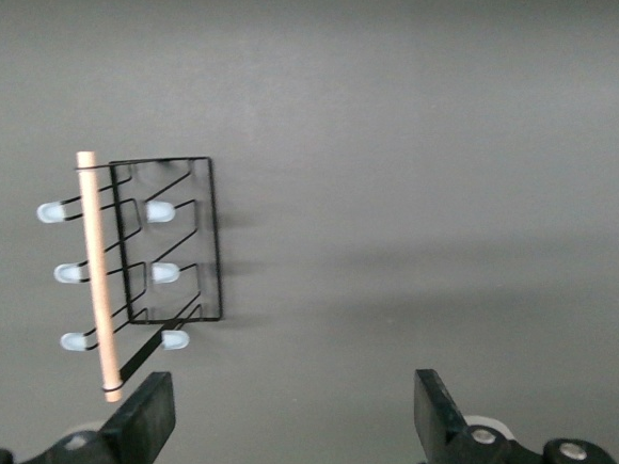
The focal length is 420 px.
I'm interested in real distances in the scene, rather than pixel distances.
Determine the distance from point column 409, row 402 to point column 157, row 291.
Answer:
roughly 39.5 centimeters
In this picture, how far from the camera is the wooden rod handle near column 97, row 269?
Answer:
roughly 40.0 centimeters
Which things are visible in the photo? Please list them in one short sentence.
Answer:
The photo shows a black wire rack with a wooden rod and pale tips, two black gripper fingers, and a plain grey surface.
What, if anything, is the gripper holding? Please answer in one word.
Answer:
Nothing
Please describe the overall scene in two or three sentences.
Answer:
A black wire rack with a light wooden rod and pale translucent tips on its prongs is set against a plain grey surface on the left side of the view. Two dark gripper fingers extend into the view from the bottom edge. The remainder of the grey surface is empty apart from soft shadows.
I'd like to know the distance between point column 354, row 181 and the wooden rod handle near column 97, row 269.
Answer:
roughly 31.5 centimeters
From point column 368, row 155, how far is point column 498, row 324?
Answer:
roughly 29.9 centimeters
